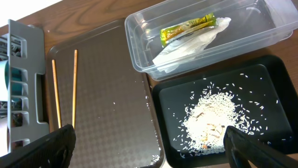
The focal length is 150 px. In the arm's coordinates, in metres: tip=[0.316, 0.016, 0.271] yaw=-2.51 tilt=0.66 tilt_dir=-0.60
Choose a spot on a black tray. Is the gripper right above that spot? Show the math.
Black tray: at (260, 75)
Going straight down, the gripper lands at: (177, 119)
Offset right in the picture ≈ 0.185 m
Offset up in the picture ≈ 0.096 m
Picture right, in the arm's axes = (cos(yaw), sin(yaw)) = (cos(-2.51), sin(-2.51)) = (-0.807, -0.590)
Picture up, in the arm's axes = (-sin(yaw), cos(yaw)) = (0.590, -0.807)
Move = offset right * picture right + offset up * picture up = 0.185 * (-0.807, -0.590) + 0.096 * (0.590, -0.807) = (-0.093, -0.187) m
New position = tip + move = (0.316, 0.016) + (-0.093, -0.187) = (0.223, -0.171) m
Distance to move = sqrt((-0.093)^2 + (-0.187)^2) = 0.209 m
Lined up (within 0.02 m)? 0.209 >= 0.02, so no
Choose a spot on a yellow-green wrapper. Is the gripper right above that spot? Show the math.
Yellow-green wrapper: at (186, 29)
Going straight down, the gripper lands at: (177, 119)
Offset right in the picture ≈ 0.031 m
Offset up in the picture ≈ 0.212 m
Picture right, in the arm's axes = (cos(yaw), sin(yaw)) = (cos(-2.51), sin(-2.51)) = (-0.807, -0.590)
Picture up, in the arm's axes = (-sin(yaw), cos(yaw)) = (0.590, -0.807)
Move = offset right * picture right + offset up * picture up = 0.031 * (-0.807, -0.590) + 0.212 * (0.590, -0.807) = (0.100, -0.189) m
New position = tip + move = (0.316, 0.016) + (0.100, -0.189) = (0.416, -0.173) m
Distance to move = sqrt(0.100^2 + (-0.189)^2) = 0.214 m
Lined up (within 0.02 m)? 0.214 >= 0.02, so no
